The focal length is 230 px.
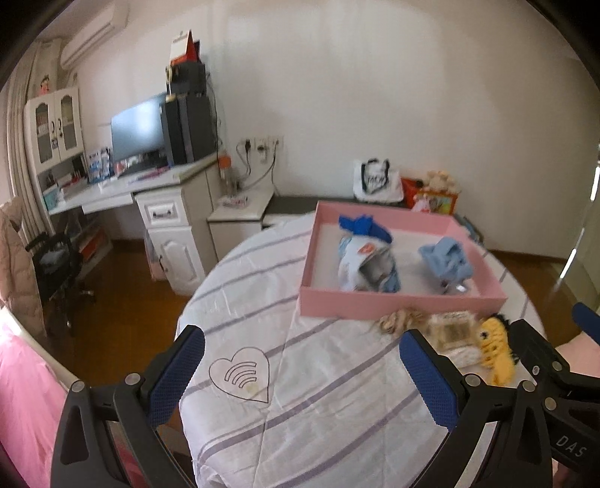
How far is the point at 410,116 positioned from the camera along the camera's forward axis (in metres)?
1.231

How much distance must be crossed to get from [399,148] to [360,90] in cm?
46.7

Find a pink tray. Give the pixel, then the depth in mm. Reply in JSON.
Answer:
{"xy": [398, 306], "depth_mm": 302}

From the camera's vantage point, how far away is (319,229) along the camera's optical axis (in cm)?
53.1

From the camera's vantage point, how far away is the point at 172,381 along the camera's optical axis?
75mm

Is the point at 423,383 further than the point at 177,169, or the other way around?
the point at 177,169

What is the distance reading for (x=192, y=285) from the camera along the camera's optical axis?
1.479m

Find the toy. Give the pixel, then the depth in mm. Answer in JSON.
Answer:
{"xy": [495, 344], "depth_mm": 229}

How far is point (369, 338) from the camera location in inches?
11.89

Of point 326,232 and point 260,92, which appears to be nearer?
point 326,232

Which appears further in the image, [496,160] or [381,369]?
[496,160]

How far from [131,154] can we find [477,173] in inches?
106.42

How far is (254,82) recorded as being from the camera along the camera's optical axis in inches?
46.68

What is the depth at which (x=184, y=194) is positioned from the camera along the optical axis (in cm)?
109.2

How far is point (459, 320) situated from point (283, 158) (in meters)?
1.506

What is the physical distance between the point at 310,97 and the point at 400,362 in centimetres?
153.0

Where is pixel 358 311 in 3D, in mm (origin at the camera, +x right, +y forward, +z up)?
(71, 317, -63)

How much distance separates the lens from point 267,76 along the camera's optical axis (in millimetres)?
1154

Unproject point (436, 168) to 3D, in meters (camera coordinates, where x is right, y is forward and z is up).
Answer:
(0.926, 1.415, 0.691)
